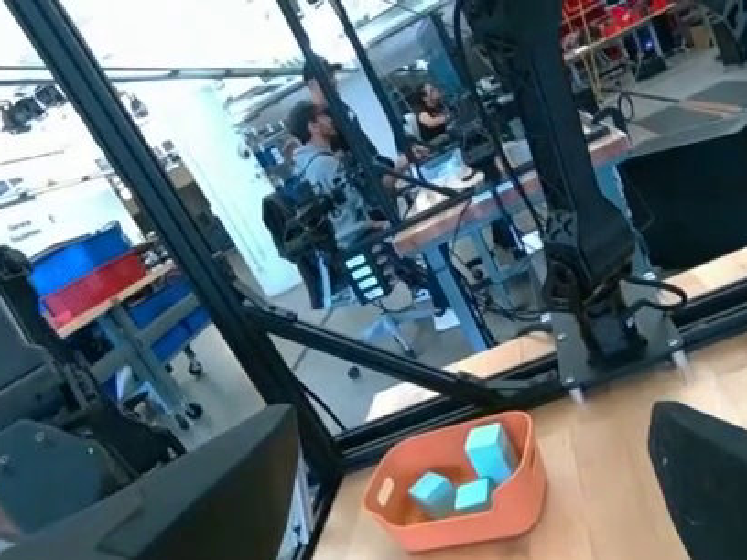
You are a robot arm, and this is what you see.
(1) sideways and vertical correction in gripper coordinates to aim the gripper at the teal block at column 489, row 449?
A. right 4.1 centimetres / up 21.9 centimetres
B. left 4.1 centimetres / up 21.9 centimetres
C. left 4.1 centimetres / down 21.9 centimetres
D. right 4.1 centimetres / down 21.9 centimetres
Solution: D. right 4.1 centimetres / down 21.9 centimetres
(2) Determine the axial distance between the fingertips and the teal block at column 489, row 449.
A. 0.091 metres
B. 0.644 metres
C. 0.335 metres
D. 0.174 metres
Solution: C. 0.335 metres
